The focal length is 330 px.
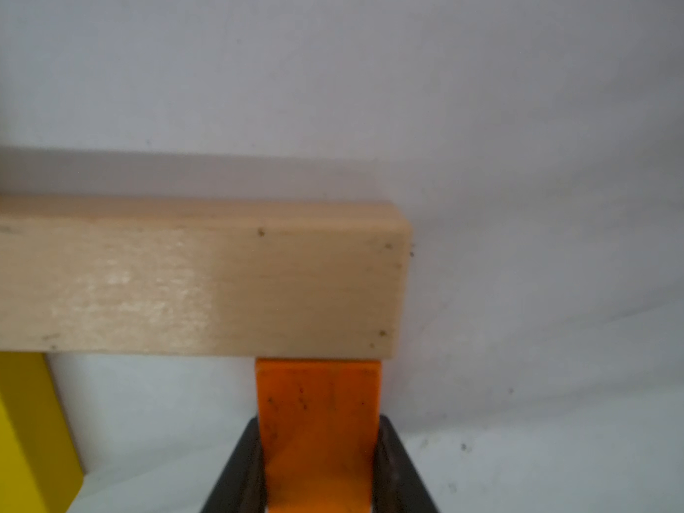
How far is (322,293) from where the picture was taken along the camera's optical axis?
0.065m

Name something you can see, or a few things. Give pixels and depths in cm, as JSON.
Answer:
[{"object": "orange plank", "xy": [317, 393], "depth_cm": 7.2}]

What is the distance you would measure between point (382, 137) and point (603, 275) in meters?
0.062

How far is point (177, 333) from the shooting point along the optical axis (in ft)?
0.219

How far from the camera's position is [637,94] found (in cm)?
6.9

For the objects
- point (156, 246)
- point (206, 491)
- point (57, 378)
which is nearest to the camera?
point (156, 246)

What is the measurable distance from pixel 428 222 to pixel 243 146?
43mm

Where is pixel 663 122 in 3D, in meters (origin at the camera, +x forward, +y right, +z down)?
(0.072, 0.064, -0.025)

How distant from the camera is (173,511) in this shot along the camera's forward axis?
0.106 m

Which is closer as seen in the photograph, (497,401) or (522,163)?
(522,163)

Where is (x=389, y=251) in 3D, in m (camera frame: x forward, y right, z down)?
(0.063, 0.008, -0.001)

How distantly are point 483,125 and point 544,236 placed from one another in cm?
2.9

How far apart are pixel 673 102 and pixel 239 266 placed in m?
0.091

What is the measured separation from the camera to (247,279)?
6.3cm

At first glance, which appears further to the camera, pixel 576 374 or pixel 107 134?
pixel 576 374

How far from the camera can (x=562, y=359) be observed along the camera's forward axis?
9.3 cm

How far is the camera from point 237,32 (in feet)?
0.192

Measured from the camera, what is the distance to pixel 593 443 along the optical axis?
10.6 centimetres
